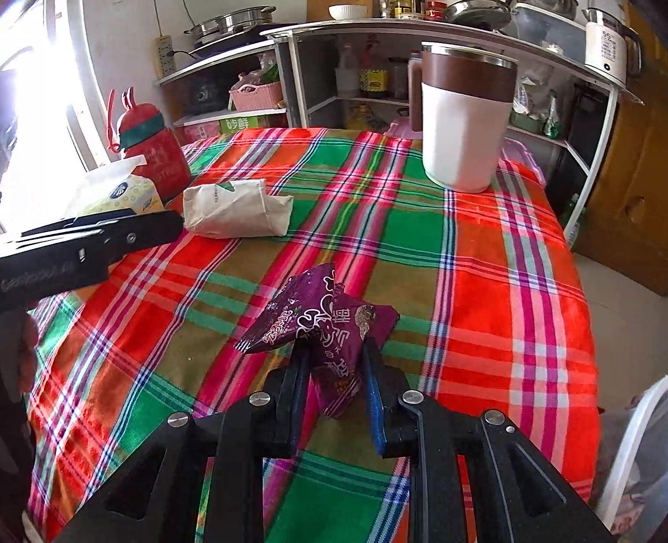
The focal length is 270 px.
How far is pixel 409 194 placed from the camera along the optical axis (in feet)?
0.74

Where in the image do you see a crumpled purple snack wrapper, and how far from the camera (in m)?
(321, 318), 0.096 m

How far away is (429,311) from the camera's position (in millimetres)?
146

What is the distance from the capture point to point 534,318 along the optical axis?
0.439ft

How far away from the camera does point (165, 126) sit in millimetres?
242

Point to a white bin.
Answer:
(643, 459)

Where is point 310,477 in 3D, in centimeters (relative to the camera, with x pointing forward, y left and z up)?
(9.6, 1.1, -9.3)

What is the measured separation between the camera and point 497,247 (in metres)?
0.17

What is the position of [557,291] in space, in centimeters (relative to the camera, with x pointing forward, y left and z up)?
(14.4, -15.9, -1.3)

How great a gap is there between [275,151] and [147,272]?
0.21 metres

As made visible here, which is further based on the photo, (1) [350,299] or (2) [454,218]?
(2) [454,218]

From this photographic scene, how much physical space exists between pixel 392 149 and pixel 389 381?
0.27 metres

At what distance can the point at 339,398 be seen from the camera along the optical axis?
107mm

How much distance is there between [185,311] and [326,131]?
273mm

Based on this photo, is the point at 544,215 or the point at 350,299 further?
the point at 544,215

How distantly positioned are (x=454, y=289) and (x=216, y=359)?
0.482ft

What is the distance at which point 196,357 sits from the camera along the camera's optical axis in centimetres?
14.0

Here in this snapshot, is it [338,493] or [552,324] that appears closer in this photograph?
[338,493]

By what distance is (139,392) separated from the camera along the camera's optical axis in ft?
0.41
